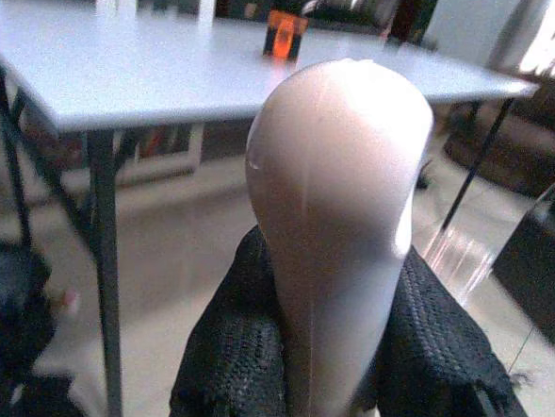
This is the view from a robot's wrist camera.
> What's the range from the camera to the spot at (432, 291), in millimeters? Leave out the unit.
65
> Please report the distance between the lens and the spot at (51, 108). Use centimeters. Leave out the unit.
43.0
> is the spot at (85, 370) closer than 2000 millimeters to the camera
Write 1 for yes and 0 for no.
1
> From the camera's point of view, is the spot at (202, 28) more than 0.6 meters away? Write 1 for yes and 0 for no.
1
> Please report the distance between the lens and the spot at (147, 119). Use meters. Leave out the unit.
0.470
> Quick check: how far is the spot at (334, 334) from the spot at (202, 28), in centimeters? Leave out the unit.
111.7
